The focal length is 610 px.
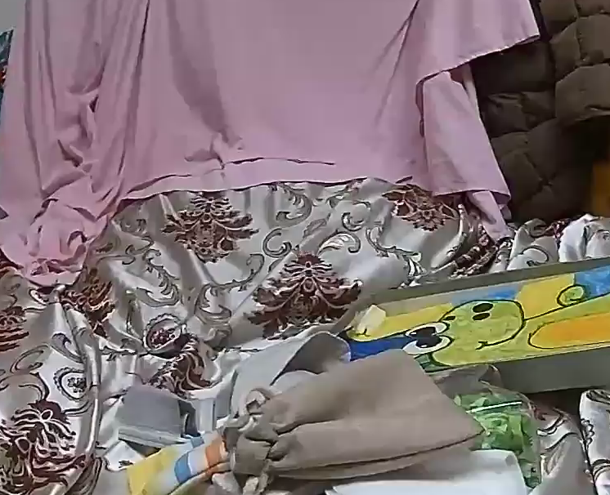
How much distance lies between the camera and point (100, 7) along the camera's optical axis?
134.2 centimetres

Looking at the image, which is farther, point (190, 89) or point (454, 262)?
point (190, 89)

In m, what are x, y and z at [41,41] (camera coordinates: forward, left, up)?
(1.332, 0.656, 0.522)

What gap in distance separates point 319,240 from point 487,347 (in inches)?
15.24

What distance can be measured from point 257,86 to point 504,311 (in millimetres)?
848

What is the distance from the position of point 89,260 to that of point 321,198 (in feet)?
1.349

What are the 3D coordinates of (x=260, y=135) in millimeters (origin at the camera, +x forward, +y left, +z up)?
(1297, 100, 243)

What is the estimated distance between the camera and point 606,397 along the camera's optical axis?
0.434 metres

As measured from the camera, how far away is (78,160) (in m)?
1.339

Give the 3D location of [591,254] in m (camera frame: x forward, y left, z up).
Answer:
(0.710, -0.360, 0.000)

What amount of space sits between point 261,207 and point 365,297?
0.284 metres

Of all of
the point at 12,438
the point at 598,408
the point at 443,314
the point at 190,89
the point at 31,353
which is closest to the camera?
the point at 598,408

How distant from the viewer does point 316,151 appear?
4.238ft

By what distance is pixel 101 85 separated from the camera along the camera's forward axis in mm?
1338

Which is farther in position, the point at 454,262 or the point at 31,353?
the point at 454,262

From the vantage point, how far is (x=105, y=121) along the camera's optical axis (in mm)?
1321

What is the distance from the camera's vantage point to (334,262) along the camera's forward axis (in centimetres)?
89.1

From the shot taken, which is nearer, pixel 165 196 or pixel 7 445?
pixel 7 445

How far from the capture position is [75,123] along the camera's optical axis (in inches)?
53.36

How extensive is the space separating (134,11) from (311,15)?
1.369ft

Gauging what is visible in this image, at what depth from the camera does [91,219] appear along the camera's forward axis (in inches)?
46.73

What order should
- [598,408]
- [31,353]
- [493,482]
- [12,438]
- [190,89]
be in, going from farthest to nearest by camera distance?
[190,89] → [31,353] → [12,438] → [598,408] → [493,482]

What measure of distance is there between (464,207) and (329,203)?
0.783ft
